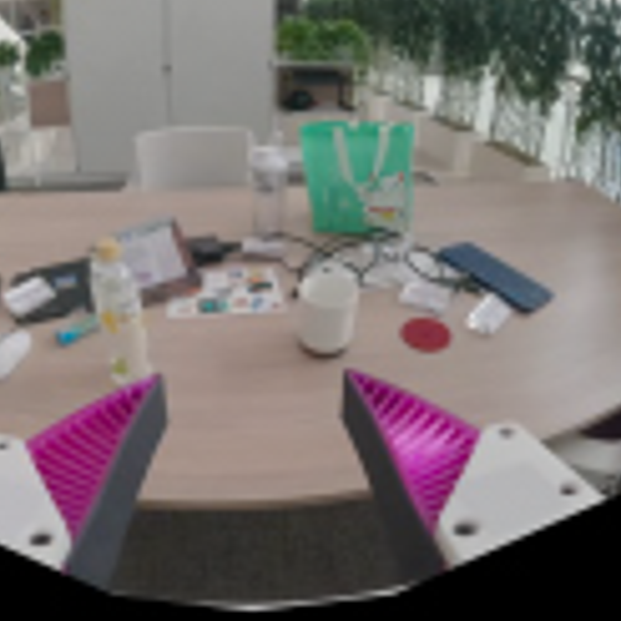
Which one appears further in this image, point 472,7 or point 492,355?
point 472,7

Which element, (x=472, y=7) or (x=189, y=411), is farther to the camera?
(x=472, y=7)

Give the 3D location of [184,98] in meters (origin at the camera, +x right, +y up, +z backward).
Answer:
(-0.906, 1.522, -2.850)

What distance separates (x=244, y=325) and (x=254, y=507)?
0.344m

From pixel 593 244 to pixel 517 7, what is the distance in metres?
2.630

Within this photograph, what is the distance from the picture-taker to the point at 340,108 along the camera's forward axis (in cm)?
332.8

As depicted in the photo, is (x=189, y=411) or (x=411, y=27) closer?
(x=189, y=411)

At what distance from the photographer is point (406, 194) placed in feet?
3.226

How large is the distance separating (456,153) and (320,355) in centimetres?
342.5

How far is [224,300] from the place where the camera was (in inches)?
31.73

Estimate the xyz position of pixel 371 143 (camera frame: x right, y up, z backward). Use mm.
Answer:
(140, 357, -914)

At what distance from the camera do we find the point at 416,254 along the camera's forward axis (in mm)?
965

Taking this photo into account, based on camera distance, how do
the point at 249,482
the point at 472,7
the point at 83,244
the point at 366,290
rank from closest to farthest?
1. the point at 249,482
2. the point at 366,290
3. the point at 83,244
4. the point at 472,7

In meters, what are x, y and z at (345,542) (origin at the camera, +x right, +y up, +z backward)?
(0.145, -0.815, -1.367)

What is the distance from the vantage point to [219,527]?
4.546 feet

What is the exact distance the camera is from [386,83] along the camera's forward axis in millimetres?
4761

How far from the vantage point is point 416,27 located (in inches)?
149.46

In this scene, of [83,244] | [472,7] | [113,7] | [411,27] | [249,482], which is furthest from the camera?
[411,27]

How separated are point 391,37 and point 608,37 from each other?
2983 mm

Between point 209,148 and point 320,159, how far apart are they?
49.6cm

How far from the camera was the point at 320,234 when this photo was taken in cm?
104.1

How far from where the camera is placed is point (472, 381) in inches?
25.54

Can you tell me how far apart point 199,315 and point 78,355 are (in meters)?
0.224
